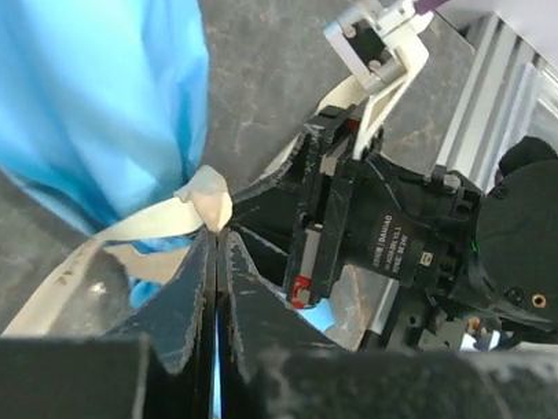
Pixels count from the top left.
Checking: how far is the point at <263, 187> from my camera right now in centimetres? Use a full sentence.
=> From the viewpoint of this photo, the point at <263, 187> is 30.2 centimeters away.
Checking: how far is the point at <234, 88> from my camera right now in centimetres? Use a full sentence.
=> From the viewpoint of this photo, the point at <234, 88> is 42.0 centimeters away.
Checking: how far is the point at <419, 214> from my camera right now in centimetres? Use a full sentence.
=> From the viewpoint of this photo, the point at <419, 214> is 26.8 centimeters away.
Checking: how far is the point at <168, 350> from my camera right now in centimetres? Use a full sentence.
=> From the viewpoint of this photo, the point at <168, 350> is 7.5 centimeters away.
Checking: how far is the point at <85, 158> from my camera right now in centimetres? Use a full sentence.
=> From the viewpoint of this photo, the point at <85, 158> is 29.0 centimeters away.
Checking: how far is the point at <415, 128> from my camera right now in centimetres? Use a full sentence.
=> From the viewpoint of this photo, the point at <415, 128> is 51.2 centimeters away.
